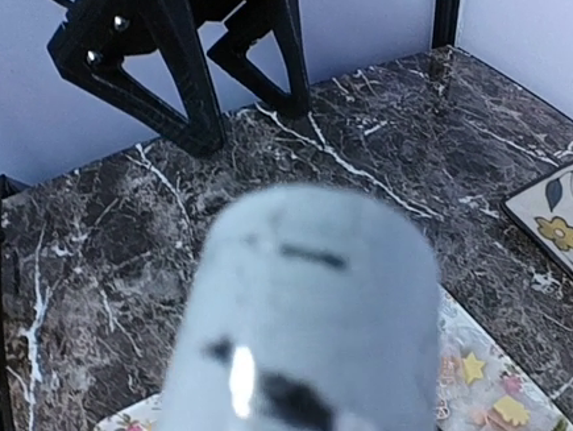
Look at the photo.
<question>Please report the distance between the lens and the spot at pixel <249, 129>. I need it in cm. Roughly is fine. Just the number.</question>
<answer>54</answer>
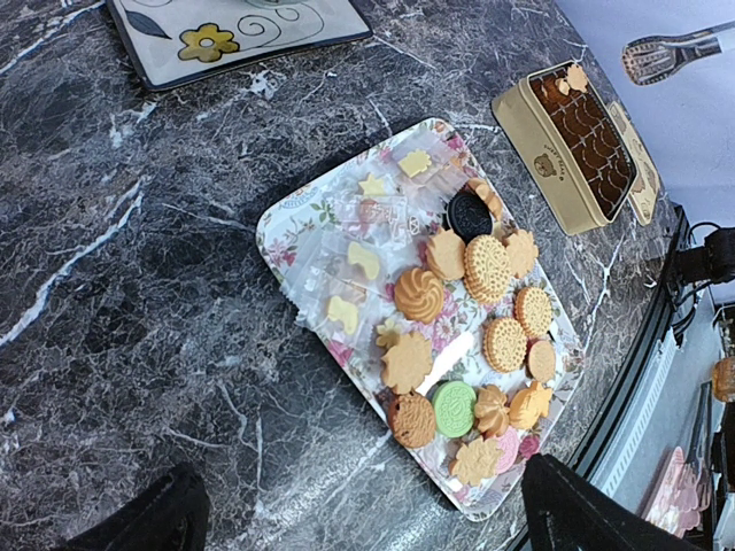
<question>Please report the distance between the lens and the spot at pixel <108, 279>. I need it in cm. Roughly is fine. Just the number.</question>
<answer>21</answer>
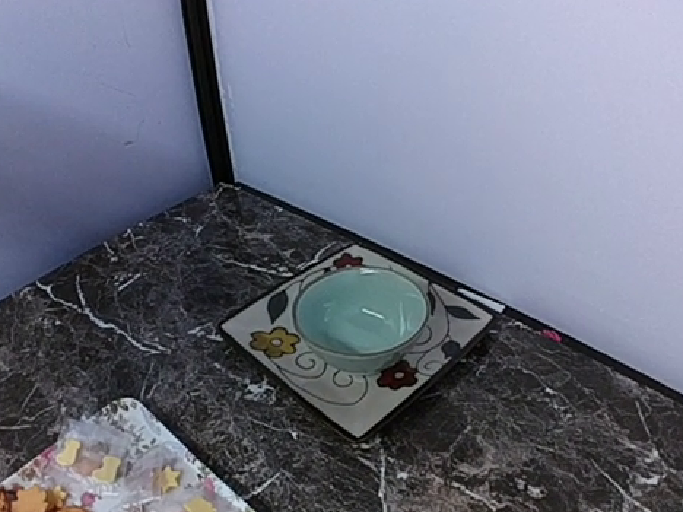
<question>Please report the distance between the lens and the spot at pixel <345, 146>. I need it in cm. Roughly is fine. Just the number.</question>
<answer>63</answer>
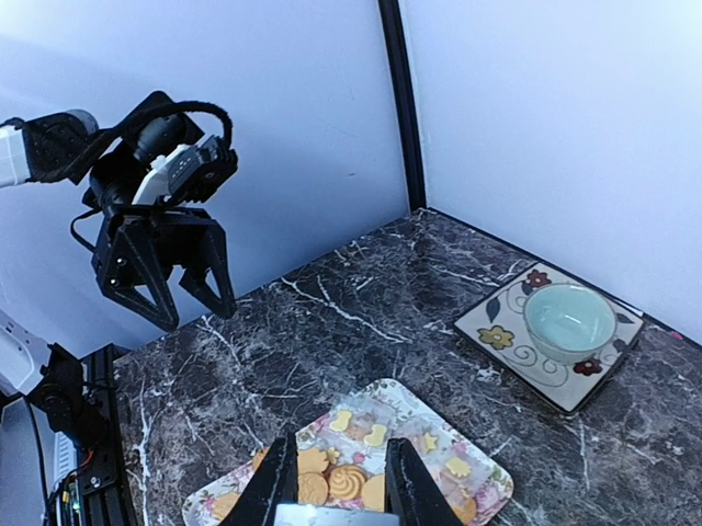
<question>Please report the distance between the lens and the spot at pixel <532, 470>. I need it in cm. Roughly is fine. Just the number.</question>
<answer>31</answer>
